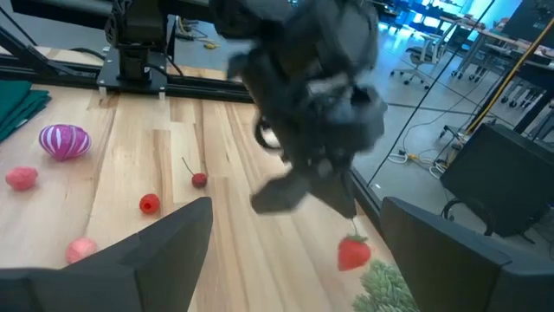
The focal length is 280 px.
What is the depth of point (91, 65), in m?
0.586
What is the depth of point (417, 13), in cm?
421.1
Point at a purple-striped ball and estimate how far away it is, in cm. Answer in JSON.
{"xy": [64, 139], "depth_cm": 36.2}
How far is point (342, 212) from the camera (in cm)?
32.9
